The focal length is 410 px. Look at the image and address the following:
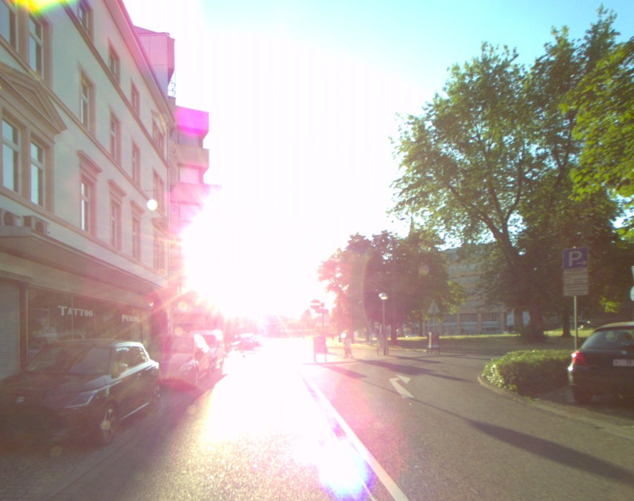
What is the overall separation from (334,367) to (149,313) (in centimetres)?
1076

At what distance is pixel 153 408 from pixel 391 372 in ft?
32.9

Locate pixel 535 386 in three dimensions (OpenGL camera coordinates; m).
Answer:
(4.90, -3.13, -9.56)

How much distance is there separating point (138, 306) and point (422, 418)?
622 inches

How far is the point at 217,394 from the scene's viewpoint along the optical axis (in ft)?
34.8

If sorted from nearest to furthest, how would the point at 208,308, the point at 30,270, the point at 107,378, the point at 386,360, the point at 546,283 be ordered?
the point at 107,378, the point at 30,270, the point at 386,360, the point at 546,283, the point at 208,308

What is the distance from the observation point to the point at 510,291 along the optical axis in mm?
33623

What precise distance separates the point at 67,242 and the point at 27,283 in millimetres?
3241

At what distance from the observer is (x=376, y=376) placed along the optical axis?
14.3 meters

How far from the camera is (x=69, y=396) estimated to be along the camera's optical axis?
4833mm

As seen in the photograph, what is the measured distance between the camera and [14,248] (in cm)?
887

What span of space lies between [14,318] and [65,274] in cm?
271

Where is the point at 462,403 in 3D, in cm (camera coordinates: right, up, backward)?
(307, -330, -874)

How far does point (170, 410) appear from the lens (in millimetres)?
8368

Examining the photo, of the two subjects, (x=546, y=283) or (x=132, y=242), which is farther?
(x=546, y=283)

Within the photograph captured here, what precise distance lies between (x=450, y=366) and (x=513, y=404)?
8.93 meters

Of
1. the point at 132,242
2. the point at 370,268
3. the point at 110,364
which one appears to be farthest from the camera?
the point at 370,268

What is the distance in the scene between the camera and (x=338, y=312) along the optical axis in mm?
69793

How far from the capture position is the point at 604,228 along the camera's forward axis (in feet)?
126

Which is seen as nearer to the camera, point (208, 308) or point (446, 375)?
point (446, 375)

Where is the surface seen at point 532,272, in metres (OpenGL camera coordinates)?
(15.12, -1.89, -31.87)

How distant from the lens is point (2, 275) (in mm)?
9256

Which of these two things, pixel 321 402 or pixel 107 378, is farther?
pixel 321 402
